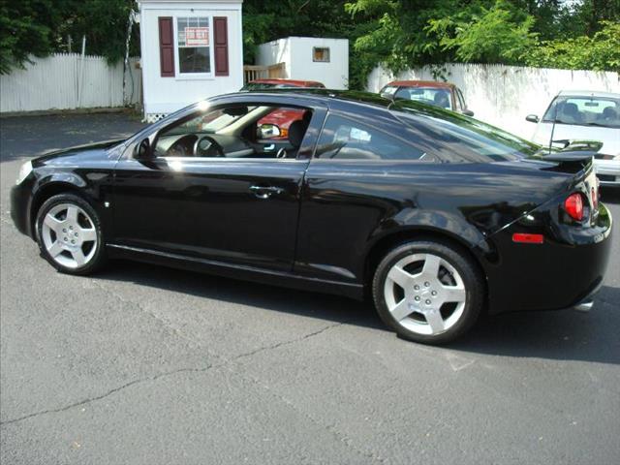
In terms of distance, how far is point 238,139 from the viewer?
6074 millimetres

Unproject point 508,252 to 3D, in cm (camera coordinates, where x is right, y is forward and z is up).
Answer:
(121, 419, -12)

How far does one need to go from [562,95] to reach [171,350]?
9.26 metres

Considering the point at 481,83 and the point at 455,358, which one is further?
the point at 481,83

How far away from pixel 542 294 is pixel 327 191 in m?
1.53

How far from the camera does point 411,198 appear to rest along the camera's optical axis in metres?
4.39

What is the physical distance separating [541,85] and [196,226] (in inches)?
603

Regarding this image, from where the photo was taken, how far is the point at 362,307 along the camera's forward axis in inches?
207

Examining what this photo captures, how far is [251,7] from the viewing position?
25.8 meters

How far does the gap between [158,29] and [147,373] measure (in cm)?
1698

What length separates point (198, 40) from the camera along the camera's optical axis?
1994cm

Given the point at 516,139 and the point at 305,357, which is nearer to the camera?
the point at 305,357

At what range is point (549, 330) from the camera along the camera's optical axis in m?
4.77

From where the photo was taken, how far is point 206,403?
12.3ft

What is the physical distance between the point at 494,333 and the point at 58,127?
16.7 m

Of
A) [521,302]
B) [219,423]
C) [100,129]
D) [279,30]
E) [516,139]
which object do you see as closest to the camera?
[219,423]

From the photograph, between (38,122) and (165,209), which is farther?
(38,122)

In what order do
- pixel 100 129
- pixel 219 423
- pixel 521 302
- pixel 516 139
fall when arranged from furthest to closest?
pixel 100 129, pixel 516 139, pixel 521 302, pixel 219 423

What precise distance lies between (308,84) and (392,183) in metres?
8.90

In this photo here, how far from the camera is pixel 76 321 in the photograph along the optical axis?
192 inches

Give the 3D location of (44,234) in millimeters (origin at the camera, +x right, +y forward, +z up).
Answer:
(-2264, 5824, -21)

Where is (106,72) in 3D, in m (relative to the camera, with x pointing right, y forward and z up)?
(-7.06, 23.67, 5.55)

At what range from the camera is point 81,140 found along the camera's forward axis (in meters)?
16.0
